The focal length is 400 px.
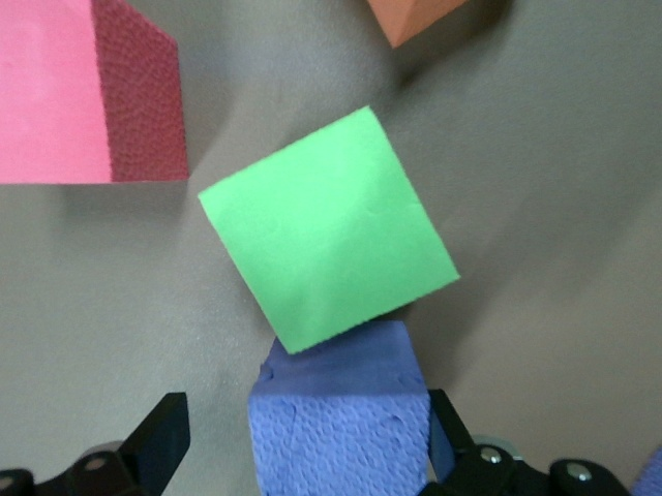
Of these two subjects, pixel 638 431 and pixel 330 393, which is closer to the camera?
pixel 330 393

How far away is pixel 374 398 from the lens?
12.8cm

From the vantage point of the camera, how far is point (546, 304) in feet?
0.603

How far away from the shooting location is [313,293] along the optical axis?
0.409ft

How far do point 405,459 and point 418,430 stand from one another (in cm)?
1.1

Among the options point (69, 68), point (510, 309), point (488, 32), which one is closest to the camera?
point (69, 68)

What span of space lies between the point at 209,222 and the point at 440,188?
0.345 feet

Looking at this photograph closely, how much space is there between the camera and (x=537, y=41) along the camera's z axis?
16.2 centimetres

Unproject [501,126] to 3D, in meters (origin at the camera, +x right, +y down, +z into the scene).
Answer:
(0.071, -0.052, 0.169)

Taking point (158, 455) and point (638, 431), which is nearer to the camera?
point (158, 455)

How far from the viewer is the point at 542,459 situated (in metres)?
0.199

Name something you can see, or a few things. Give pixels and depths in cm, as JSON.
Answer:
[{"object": "green block", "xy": [326, 227], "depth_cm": 12.1}]

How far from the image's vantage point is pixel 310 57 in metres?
0.167

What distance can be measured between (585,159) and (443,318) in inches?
3.65

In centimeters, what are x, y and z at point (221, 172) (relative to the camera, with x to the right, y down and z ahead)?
(-5.0, -3.5, 17.9)

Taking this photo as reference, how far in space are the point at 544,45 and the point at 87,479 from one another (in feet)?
0.696

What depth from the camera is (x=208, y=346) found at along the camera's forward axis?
19.7 cm

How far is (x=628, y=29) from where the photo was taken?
16.0 centimetres
